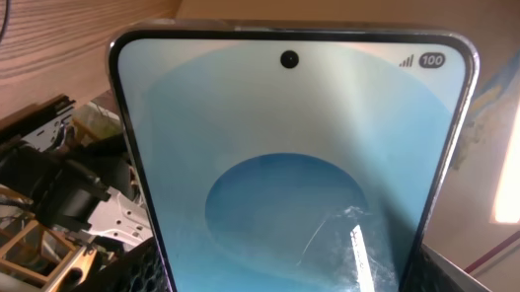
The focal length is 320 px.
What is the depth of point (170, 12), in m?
0.795
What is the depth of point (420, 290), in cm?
8.1
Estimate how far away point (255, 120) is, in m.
0.071
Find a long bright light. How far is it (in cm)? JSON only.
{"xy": [517, 173], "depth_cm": 199.0}
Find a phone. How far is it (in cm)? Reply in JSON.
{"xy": [291, 123], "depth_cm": 7.1}
